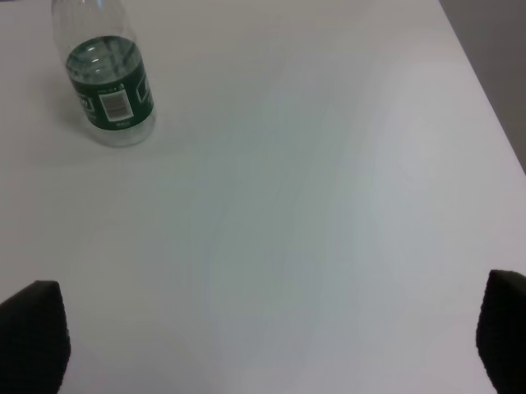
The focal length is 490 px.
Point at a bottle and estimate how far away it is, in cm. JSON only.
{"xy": [94, 36], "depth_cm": 37.3}
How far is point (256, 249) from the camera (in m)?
0.378
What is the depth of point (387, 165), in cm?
42.6
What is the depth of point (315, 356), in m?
0.328
